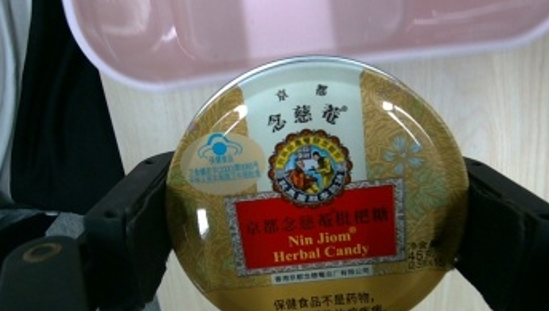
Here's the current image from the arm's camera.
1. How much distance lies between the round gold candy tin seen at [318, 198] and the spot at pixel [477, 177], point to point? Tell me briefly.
Around 1.4 in, point to point.
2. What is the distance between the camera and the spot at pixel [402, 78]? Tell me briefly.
About 9.2 in from the camera.
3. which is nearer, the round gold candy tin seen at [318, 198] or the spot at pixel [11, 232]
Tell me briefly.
The round gold candy tin seen at [318, 198], I think.
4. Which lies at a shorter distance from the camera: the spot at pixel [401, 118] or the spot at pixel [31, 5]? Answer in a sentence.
The spot at pixel [401, 118] is in front.
